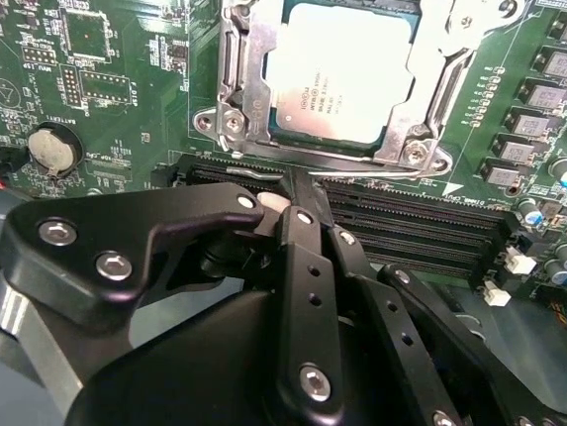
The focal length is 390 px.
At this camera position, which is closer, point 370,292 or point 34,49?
point 370,292

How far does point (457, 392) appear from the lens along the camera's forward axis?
9.5 centimetres

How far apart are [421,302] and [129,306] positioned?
0.079 meters

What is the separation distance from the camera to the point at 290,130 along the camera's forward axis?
0.150 metres

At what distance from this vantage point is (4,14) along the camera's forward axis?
0.141 m

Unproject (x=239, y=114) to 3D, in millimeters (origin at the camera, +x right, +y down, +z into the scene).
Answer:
(-16, -37, 147)

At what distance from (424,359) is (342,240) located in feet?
0.162

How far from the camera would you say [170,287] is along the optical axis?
0.329 ft

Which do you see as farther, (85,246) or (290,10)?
(290,10)

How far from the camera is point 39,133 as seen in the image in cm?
16.1

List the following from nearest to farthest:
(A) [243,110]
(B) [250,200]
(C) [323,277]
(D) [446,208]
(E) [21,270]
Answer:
(E) [21,270]
(C) [323,277]
(B) [250,200]
(A) [243,110]
(D) [446,208]

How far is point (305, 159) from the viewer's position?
0.527ft

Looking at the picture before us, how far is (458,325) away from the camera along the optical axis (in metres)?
0.107

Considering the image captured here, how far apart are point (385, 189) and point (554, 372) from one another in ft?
0.340

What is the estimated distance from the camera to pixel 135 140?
16.6 centimetres

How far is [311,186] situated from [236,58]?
53mm

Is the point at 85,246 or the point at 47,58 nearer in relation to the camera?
the point at 85,246

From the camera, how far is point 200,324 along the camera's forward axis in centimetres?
7.3

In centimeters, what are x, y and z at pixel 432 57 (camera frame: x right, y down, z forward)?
(4.9, -5.1, 12.9)

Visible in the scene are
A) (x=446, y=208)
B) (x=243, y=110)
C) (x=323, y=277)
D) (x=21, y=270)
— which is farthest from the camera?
(x=446, y=208)

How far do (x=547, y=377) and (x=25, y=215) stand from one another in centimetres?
19.3

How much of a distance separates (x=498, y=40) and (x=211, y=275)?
0.119 meters

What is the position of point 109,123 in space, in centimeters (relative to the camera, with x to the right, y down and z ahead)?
(-7.3, -3.8, 16.2)
